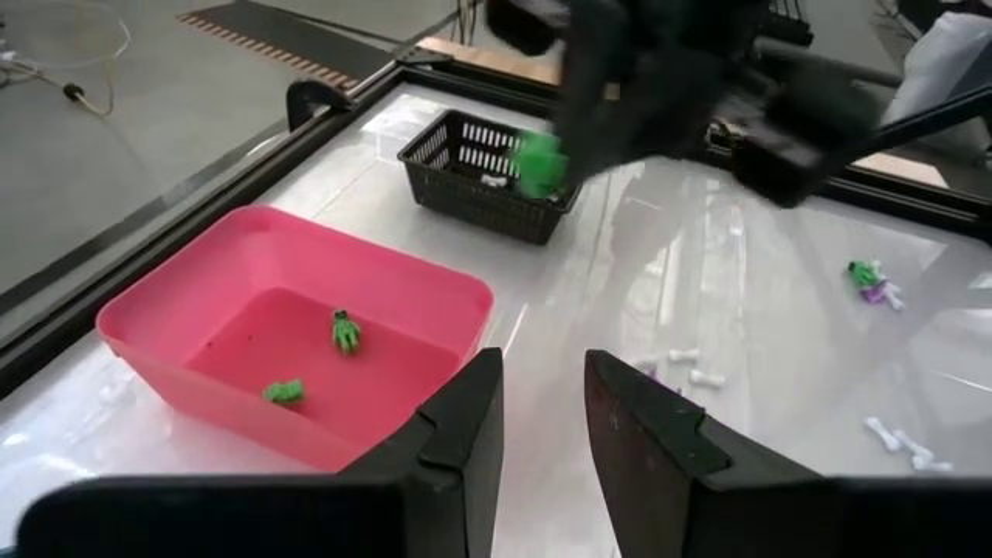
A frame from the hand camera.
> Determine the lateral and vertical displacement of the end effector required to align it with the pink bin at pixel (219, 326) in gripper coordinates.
Left: 0.200 m, down: 0.086 m.
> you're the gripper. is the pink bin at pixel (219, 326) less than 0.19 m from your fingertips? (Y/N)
N.
